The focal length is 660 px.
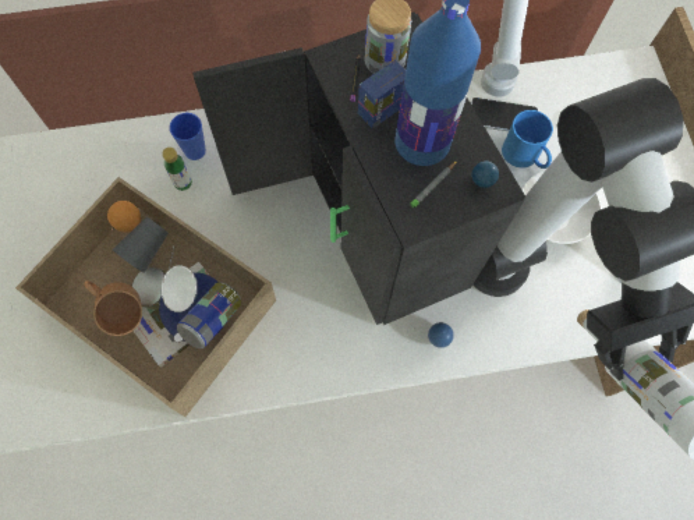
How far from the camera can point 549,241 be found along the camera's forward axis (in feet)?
4.680

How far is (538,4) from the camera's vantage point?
5.914 feet

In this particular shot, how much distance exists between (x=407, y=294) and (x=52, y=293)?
2.467ft

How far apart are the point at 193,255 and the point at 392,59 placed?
64.3cm

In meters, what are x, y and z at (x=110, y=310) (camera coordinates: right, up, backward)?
(-0.471, -0.100, -1.316)

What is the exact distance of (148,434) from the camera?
7.108 ft

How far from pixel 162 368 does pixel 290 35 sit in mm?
930

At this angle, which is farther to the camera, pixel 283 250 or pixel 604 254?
pixel 283 250

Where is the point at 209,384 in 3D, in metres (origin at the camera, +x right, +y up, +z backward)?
(-0.277, -0.250, -1.334)

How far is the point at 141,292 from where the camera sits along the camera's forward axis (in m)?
1.346

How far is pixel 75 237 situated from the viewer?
1352 millimetres

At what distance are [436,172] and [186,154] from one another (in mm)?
694

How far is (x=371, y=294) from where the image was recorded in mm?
1311

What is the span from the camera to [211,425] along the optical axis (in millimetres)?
2179

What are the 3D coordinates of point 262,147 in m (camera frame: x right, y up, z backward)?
(-0.170, 0.228, -1.338)

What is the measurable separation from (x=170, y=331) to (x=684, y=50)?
4.279 feet

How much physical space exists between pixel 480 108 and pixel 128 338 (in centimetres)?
95.0

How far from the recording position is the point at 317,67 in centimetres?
109.7

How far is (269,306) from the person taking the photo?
4.554 ft
